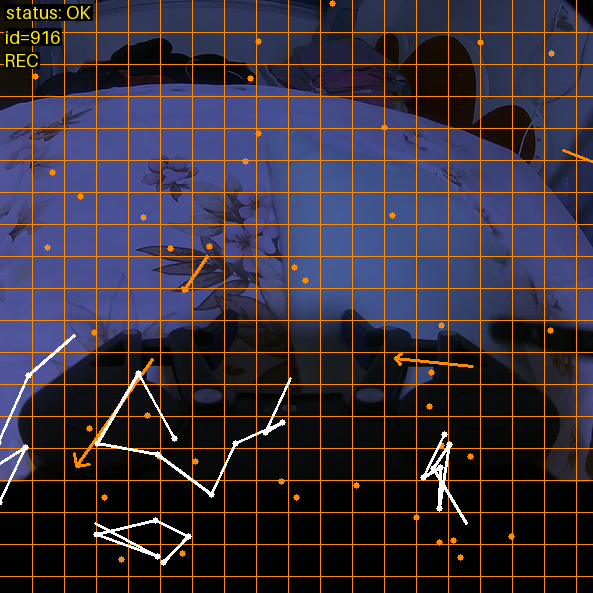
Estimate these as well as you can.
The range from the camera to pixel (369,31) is 141.8 centimeters.
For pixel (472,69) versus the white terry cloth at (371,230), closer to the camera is the white terry cloth at (371,230).
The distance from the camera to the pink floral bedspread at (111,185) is 19.8 centimeters.
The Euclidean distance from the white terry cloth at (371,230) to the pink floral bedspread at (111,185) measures 21.6 centimeters.
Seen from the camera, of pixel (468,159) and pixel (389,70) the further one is pixel (389,70).
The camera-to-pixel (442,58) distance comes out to 101.5 centimeters.
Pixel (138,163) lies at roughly 22.3 centimeters from the camera.
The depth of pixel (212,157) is 25.2 centimeters.
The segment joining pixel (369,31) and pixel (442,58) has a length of 71.2 centimeters.
